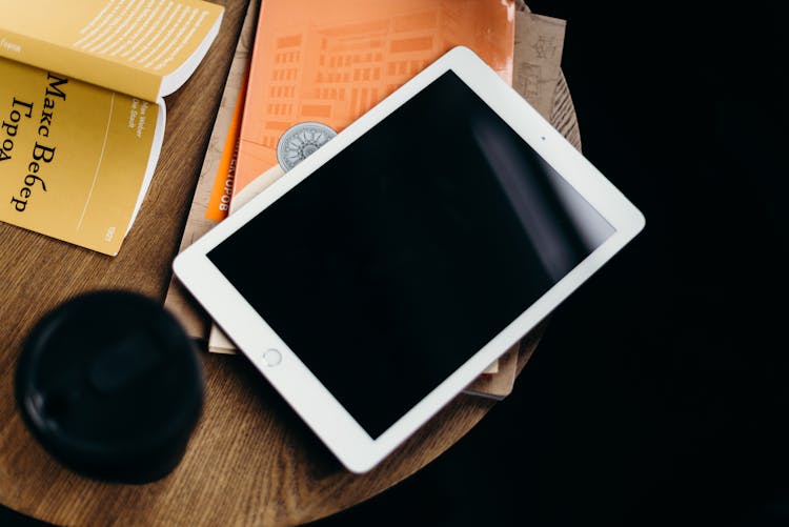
From the camera, how far is the spot at (x=1, y=18)? (Unit: centimeters) Reply in plain English.
=> The picture puts the spot at (x=1, y=18) at a depth of 60.4 cm.
Guess how far the black plastic lid is from the lens. (Unit: centimeters) Reply in plain English.
=> The distance from the camera to the black plastic lid is 48.4 cm.
Need depth of the white tablet from the camera. (Unit: centimeters) Reply in plain English.
=> The white tablet lies at roughly 60.1 cm from the camera.
